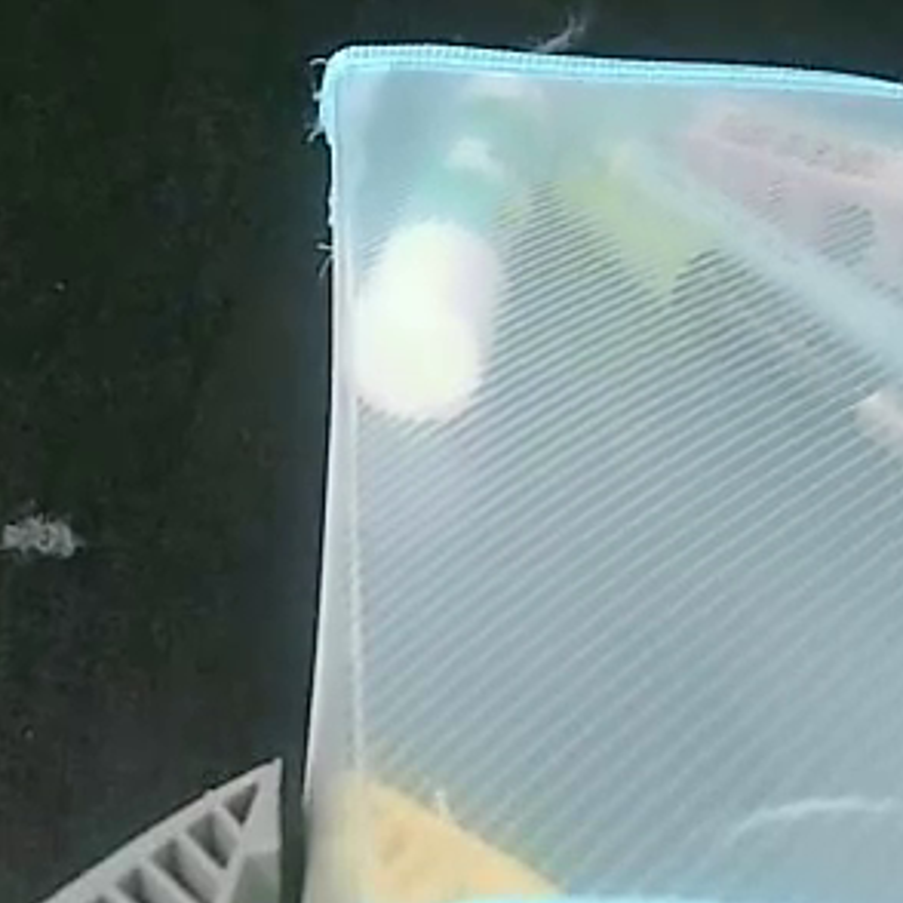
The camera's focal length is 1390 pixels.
From the image, the width of the short white tube is estimated at 22 mm.
In camera coordinates, the pink eraser has a depth of 249 mm.
